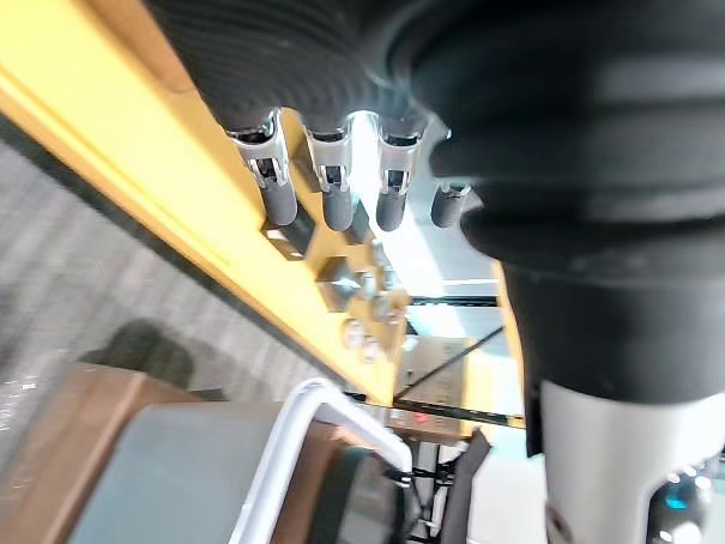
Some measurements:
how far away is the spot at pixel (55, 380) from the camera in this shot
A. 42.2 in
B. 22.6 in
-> B
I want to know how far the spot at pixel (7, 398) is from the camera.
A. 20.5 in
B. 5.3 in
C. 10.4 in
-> A
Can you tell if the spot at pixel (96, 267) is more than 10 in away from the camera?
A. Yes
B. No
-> A
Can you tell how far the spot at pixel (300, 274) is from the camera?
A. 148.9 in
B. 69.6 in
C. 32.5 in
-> C
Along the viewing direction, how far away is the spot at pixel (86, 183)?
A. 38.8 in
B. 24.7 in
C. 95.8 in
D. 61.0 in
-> B
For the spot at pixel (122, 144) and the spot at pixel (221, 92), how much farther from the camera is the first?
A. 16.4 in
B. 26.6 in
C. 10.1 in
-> A
